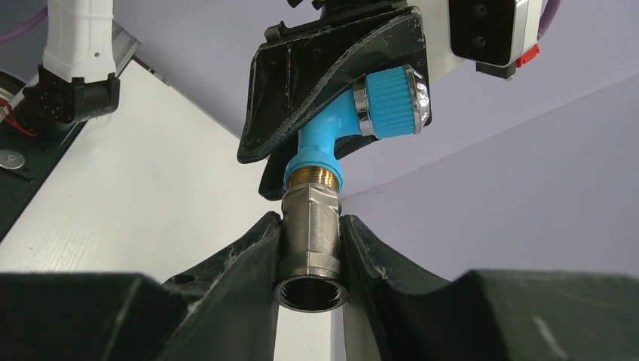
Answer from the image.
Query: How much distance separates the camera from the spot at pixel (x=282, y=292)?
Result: 0.112 m
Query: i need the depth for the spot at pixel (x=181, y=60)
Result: 0.718 m
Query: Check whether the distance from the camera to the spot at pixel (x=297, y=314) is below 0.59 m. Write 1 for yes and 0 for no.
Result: 0
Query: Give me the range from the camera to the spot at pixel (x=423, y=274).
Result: 0.077 m
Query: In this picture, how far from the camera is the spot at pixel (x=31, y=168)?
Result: 0.458 m
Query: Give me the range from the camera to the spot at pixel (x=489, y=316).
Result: 0.031 m
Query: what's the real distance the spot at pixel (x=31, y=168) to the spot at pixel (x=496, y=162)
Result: 0.930 m
